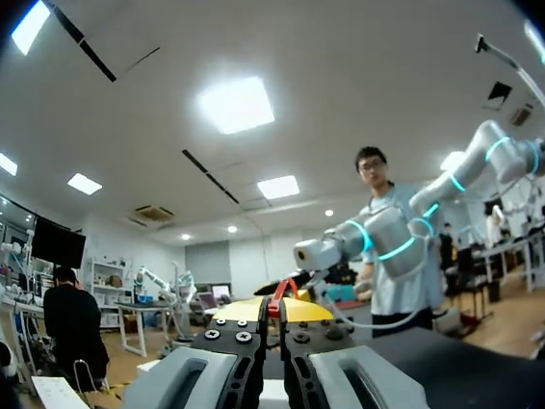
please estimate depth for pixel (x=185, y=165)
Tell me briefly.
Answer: Around 2.57 m.
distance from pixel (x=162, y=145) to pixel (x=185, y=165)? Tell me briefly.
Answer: Around 0.49 m, point to point.
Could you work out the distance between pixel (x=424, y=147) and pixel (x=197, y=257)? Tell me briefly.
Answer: I get 6.08 m.
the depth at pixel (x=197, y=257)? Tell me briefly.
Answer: About 5.56 m.
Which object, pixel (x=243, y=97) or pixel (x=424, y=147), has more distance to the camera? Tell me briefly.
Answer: Pixel (x=424, y=147) lies farther out.
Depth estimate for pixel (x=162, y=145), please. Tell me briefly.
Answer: Maybe 2.13 m.
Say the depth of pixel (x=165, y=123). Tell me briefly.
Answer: Close to 1.84 m.
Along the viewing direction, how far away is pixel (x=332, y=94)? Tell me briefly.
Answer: Close to 1.78 m.
